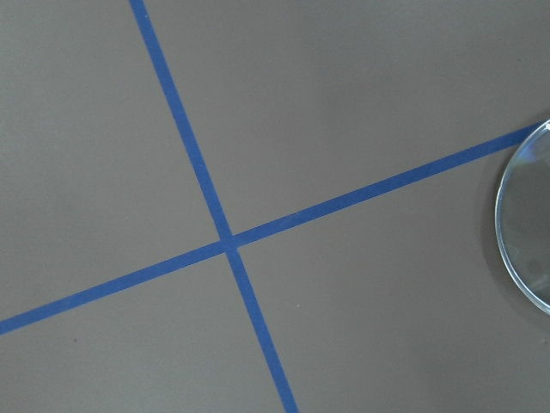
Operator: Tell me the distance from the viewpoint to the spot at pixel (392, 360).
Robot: 31.7 centimetres
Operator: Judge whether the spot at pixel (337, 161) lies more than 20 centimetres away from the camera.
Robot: Yep
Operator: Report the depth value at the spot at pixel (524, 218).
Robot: 31.4 centimetres
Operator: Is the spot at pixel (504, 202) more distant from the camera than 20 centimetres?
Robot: Yep
